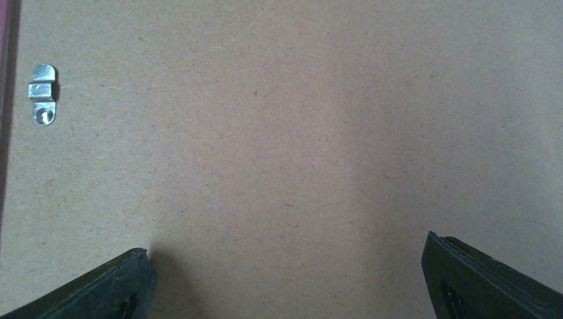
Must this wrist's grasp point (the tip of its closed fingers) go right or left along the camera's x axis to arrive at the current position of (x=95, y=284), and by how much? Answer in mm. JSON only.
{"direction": "left", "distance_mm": 47}

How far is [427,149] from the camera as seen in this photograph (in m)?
0.118

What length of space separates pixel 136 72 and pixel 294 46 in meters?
0.067

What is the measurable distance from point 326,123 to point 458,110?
5.8cm

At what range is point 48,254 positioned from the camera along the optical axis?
0.338 ft

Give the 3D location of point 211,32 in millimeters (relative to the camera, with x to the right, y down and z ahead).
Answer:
(-31, -56, 121)

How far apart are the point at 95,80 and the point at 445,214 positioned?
151 mm

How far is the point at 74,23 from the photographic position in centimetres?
11.6

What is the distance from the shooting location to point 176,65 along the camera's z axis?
118mm

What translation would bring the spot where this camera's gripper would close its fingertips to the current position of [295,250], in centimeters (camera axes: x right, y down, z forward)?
(0.3, 0.0, 1.4)

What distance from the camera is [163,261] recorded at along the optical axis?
0.105 metres

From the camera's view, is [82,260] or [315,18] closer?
[82,260]

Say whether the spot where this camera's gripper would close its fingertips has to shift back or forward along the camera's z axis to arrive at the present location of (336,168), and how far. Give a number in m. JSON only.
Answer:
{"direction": "forward", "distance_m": 0.020}

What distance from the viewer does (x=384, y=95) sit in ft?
0.397

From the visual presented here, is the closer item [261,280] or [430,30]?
[261,280]

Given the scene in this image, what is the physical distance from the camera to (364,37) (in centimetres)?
12.5

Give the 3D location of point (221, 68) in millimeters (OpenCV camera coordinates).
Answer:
(-26, -39, 119)

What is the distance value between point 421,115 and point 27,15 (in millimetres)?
169

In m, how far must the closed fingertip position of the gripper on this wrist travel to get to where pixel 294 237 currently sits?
0.016

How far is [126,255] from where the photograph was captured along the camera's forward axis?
8.5 centimetres

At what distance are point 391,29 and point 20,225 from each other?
169mm

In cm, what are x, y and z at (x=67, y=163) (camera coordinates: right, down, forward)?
(-8.3, 0.1, 10.8)

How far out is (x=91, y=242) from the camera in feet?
0.343

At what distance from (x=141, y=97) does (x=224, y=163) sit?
43 millimetres
